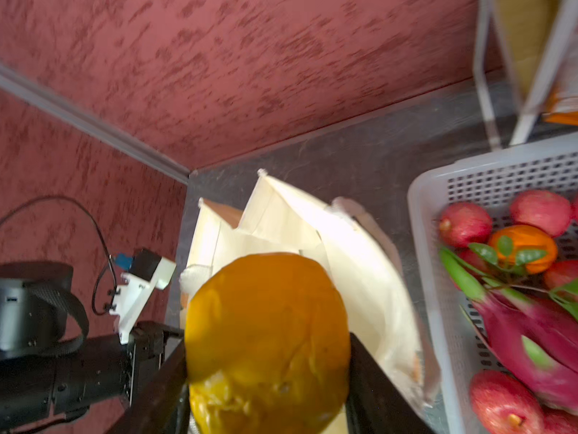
> In terms of depth, which comes first from the camera: the spot at pixel (533, 324) or the spot at pixel (135, 101)?
Options: the spot at pixel (533, 324) | the spot at pixel (135, 101)
the spot at pixel (533, 324)
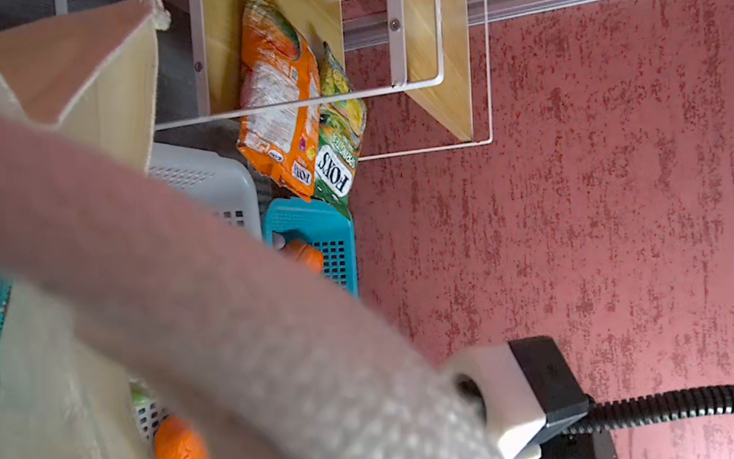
> In terms of depth, which comes first from the camera: the spot at pixel (330, 78) or the spot at pixel (380, 140)?
Options: the spot at pixel (330, 78) | the spot at pixel (380, 140)
the spot at pixel (330, 78)
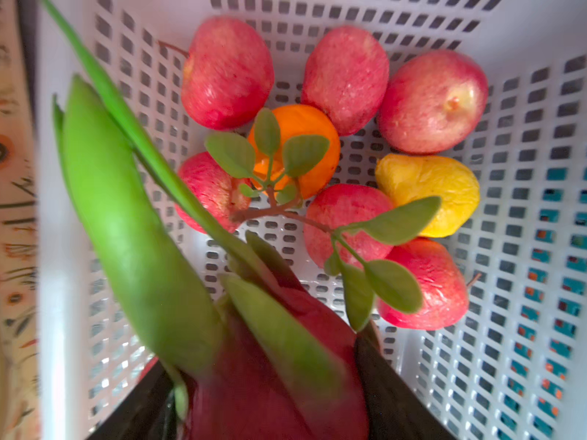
> In terms of depth, which comes first from the camera: the spot at pixel (42, 367) or the spot at pixel (549, 133)?
Options: the spot at pixel (42, 367) | the spot at pixel (549, 133)
the spot at pixel (42, 367)
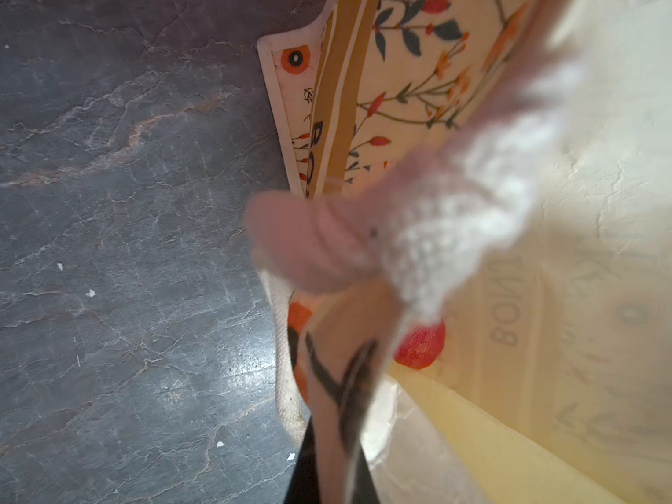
> In terms of depth, which comes first from the camera: the spot at pixel (361, 449) or the spot at pixel (623, 137)?
Options: the spot at pixel (361, 449) | the spot at pixel (623, 137)
the spot at pixel (361, 449)
